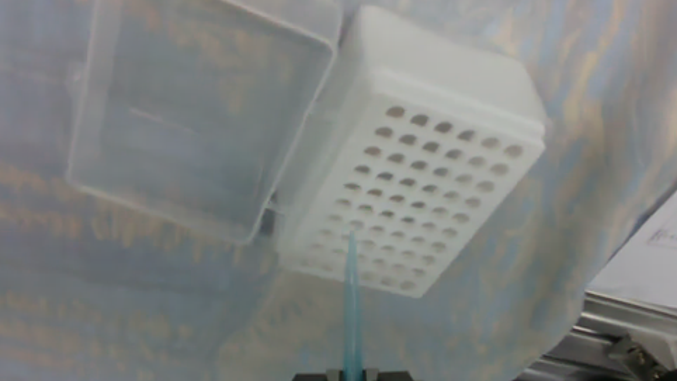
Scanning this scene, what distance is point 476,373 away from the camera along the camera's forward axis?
482 mm

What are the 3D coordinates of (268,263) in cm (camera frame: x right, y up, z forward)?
(-4.2, -4.4, 38.0)

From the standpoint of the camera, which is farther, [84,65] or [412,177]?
[84,65]

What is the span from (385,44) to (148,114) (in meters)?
0.121

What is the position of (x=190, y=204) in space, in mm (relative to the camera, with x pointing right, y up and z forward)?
(-79, -8, 342)

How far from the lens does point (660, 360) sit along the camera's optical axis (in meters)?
0.445

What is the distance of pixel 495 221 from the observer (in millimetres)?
359

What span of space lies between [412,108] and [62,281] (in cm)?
26.2

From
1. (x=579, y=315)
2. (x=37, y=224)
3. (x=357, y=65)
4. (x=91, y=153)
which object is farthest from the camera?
(x=579, y=315)

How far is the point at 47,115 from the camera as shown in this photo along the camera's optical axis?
300 mm

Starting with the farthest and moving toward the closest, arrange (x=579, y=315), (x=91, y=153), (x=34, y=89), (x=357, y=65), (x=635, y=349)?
(x=635, y=349), (x=579, y=315), (x=91, y=153), (x=34, y=89), (x=357, y=65)

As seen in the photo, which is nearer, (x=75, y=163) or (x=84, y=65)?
(x=84, y=65)

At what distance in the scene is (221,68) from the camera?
28.2 centimetres

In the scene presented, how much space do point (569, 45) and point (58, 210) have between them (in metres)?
0.269

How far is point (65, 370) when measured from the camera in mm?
460

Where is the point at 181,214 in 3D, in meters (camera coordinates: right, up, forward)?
(-0.085, -0.013, 0.348)

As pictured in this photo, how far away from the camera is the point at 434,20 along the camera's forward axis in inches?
10.53

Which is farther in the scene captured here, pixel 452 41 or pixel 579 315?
pixel 579 315

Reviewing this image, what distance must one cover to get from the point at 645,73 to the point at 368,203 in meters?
0.140

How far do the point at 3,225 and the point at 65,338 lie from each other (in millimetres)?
113

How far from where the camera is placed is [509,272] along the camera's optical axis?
0.393 metres

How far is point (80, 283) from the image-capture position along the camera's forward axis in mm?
389

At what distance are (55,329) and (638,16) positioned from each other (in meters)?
0.385
